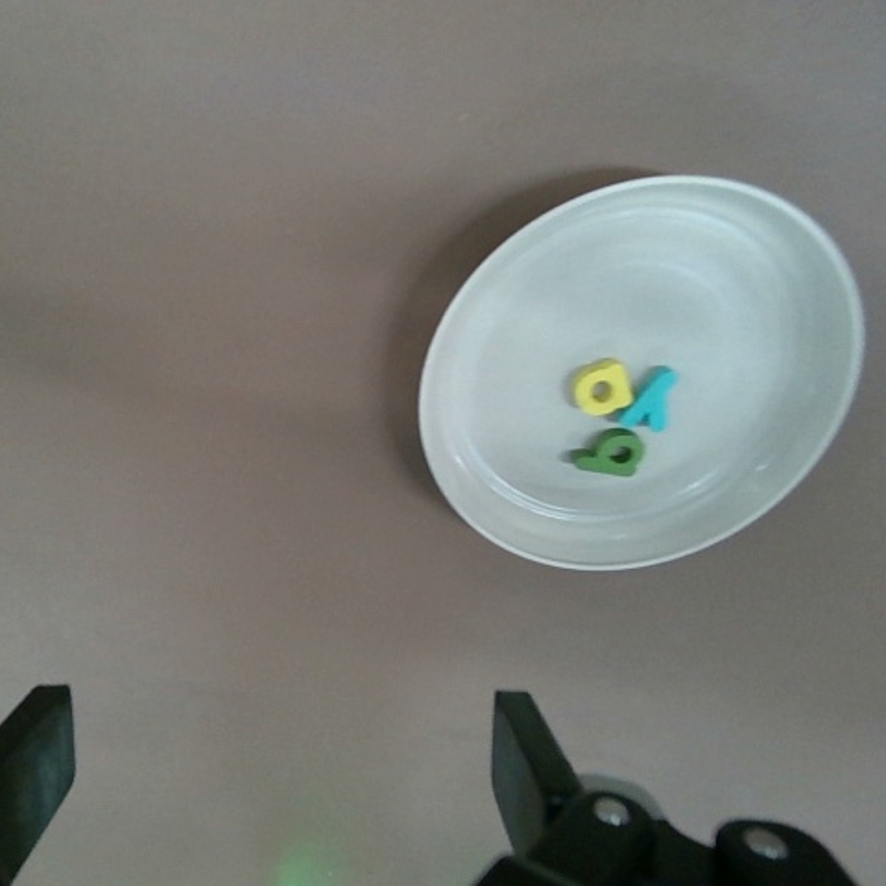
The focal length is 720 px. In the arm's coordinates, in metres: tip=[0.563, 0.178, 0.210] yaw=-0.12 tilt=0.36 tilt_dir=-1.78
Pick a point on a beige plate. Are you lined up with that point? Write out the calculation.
Beige plate: pixel (741, 240)
Spot straight below the gripper: (323, 368)
Gap right in the picture ~ 0.182 m
Gap up in the picture ~ 0.065 m
Picture right, in the arm's axes = (cos(yaw), sin(yaw)) = (cos(-0.12), sin(-0.12)) = (0.993, -0.120)
Picture up, in the arm's axes = (-sin(yaw), cos(yaw)) = (0.120, 0.993)
Move = gap right * picture right + gap up * picture up = 0.182 * (0.993, -0.120) + 0.065 * (0.120, 0.993) = (0.189, 0.043) m
Target = tip + move = (0.563, 0.178) + (0.189, 0.043) = (0.752, 0.221) m
Length of the move = sqrt(0.189**2 + 0.043**2) = 0.194 m
Lined up (within 0.02 m)? 0.194 >= 0.02, so no
